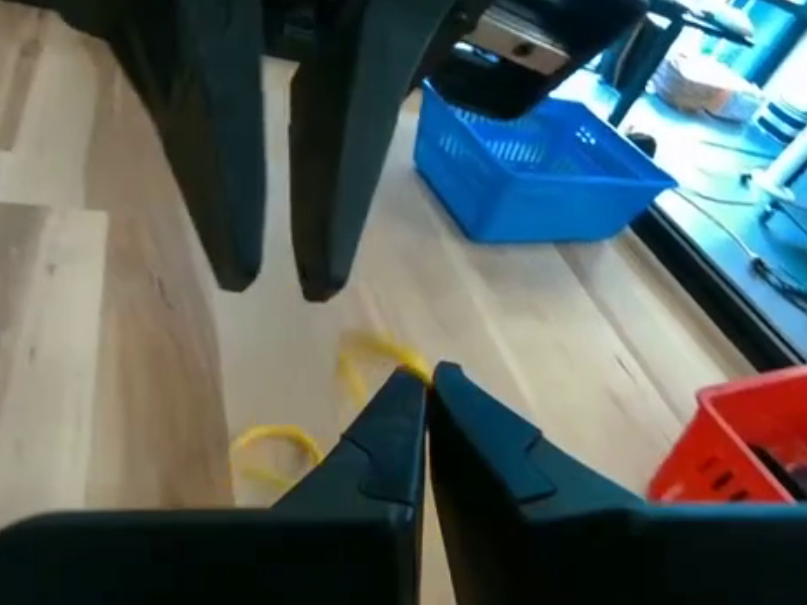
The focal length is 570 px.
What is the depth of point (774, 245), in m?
2.945
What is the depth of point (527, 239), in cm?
35.7
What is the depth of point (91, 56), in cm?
35.9
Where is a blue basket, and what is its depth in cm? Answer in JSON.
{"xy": [538, 178], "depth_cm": 30.7}
